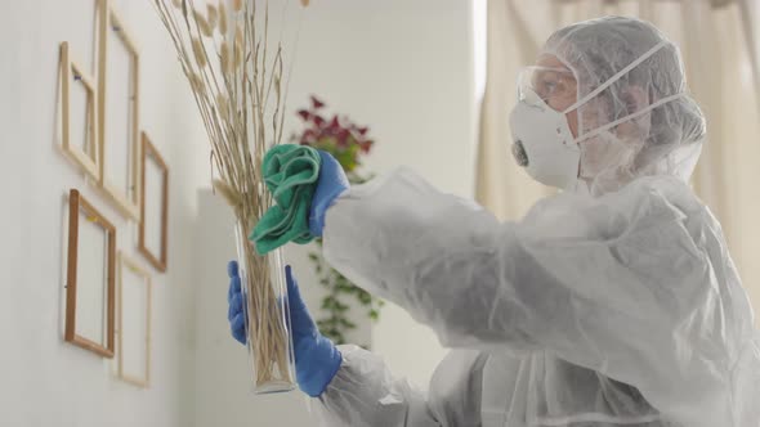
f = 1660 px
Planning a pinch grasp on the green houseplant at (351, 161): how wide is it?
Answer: The green houseplant at (351, 161) has a width of 0.18 meters.
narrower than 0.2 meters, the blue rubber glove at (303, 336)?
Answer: yes
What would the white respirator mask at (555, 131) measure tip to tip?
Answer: A ruler laid along the white respirator mask at (555, 131) would read about 0.26 meters.
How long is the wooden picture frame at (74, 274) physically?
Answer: Taking its longest dimension, the wooden picture frame at (74, 274) measures about 0.24 meters.
